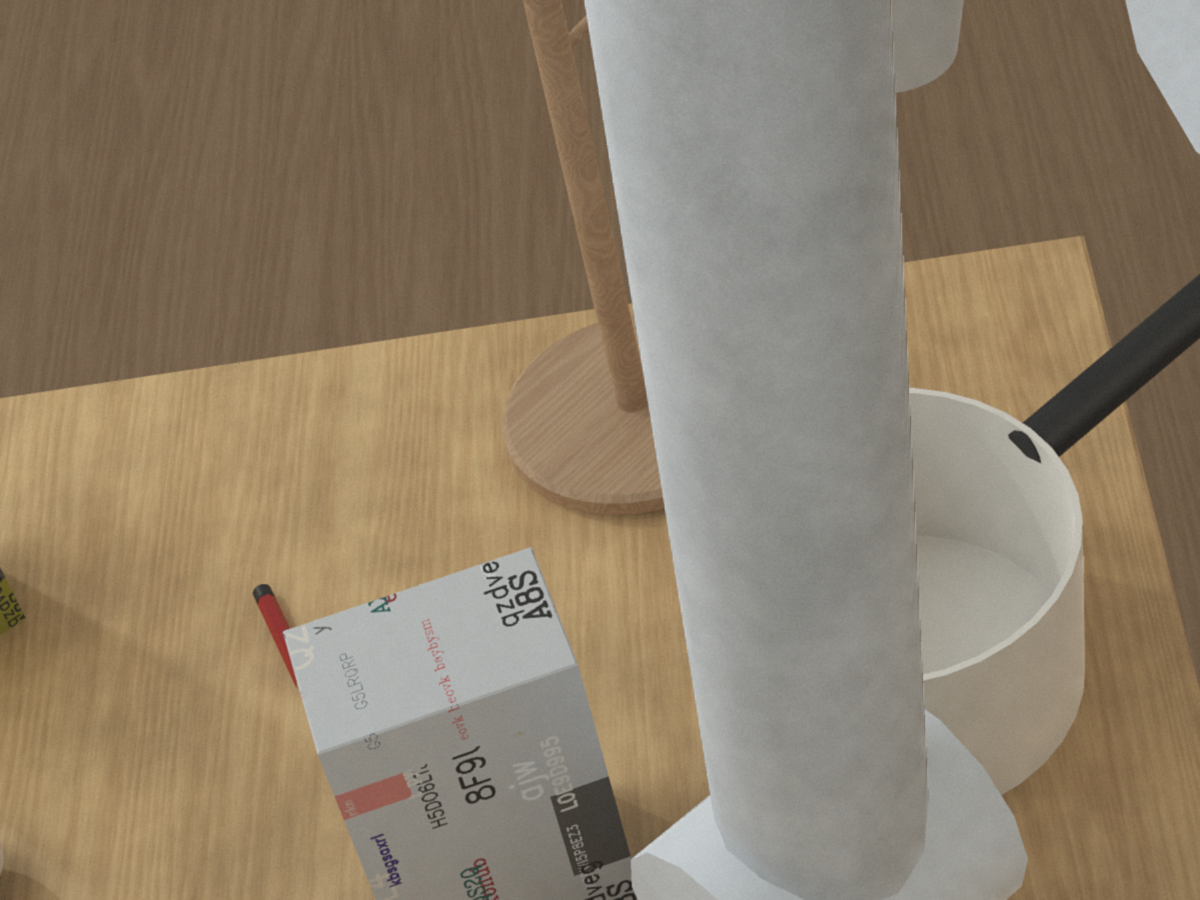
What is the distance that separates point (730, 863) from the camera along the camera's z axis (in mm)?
925

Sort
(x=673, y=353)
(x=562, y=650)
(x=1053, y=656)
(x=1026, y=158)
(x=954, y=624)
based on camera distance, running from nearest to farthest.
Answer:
(x=673, y=353) < (x=562, y=650) < (x=1053, y=656) < (x=954, y=624) < (x=1026, y=158)

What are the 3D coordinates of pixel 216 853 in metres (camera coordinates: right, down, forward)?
(-0.170, 0.179, 1.153)

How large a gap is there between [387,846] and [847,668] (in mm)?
273

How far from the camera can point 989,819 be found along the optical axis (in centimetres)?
94.7

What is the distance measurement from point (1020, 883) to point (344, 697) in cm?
26.5

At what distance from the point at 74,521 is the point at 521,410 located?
235 millimetres

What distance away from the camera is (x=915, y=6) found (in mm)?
1187

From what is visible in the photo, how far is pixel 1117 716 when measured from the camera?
1121 millimetres

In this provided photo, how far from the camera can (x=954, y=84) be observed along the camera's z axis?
247.0 centimetres

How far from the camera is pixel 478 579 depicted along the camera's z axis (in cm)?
102.2

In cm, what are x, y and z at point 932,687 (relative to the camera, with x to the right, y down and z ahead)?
(13.3, 9.5, 103.6)

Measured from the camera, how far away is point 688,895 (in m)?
0.939

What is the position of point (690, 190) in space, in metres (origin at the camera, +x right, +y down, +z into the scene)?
(0.023, -0.067, 0.668)

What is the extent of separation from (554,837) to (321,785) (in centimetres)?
16.3

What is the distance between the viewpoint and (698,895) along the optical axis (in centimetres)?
93.0

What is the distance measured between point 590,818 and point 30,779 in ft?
0.994

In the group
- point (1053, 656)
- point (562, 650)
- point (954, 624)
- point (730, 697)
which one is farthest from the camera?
point (954, 624)

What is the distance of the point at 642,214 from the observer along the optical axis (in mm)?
690

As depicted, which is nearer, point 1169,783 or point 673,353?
point 673,353

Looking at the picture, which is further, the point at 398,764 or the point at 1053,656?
the point at 1053,656

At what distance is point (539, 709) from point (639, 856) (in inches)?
2.86
